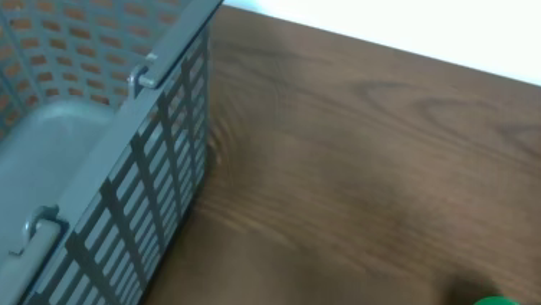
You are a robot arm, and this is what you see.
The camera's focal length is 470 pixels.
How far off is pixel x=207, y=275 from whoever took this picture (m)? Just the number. 0.479
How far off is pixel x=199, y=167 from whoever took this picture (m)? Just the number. 0.471
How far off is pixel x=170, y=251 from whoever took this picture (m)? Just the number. 0.494
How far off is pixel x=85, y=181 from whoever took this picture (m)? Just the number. 0.228
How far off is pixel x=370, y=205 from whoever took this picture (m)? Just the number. 0.531
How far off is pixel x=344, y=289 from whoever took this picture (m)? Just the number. 0.473
